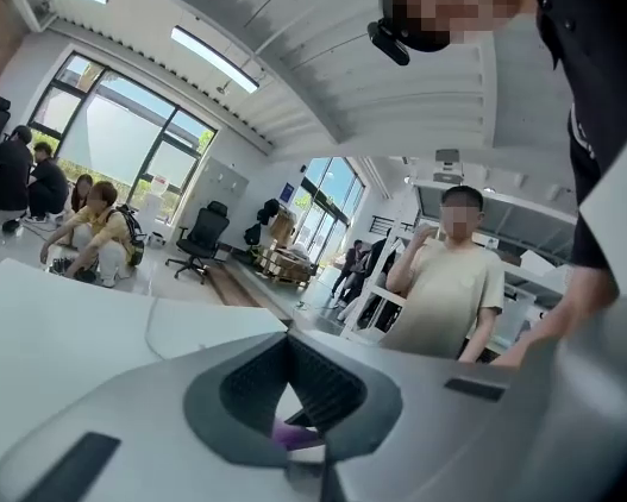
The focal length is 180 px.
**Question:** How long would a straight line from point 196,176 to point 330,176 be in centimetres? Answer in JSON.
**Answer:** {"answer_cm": 343}

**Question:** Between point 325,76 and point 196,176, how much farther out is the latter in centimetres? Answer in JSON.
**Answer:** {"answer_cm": 97}

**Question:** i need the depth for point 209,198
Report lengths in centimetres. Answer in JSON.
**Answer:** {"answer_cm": 262}

